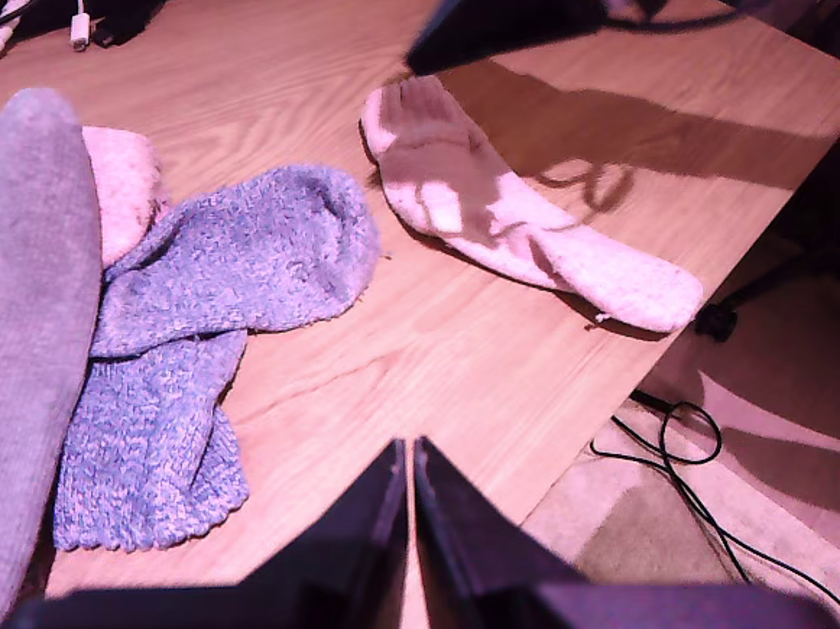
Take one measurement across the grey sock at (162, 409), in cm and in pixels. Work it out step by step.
Real size ≈ 21.2 cm
Edge pixels: (85, 546), (300, 167)
Size in the image = √((300 - 85)² + (546 - 167)²) = 436 px
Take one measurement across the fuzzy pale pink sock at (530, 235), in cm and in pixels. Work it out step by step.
Real size ≈ 22.3 cm
Edge pixels: (364, 107), (654, 330)
Size in the image = √((654 - 364)² + (330 - 107)²) = 366 px
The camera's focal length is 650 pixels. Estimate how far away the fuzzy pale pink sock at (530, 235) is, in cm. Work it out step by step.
Distance from the camera = focal length · real size / size in the image = 650 · 22.3 / 366 = 39.6 cm
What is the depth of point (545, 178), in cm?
43.4
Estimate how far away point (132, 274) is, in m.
0.306
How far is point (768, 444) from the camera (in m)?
1.278
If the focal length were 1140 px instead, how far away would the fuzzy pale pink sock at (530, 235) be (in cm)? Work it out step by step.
Distance from the camera = focal length · real size / size in the image = 1140 · 22.3 / 366 = 69.5 cm
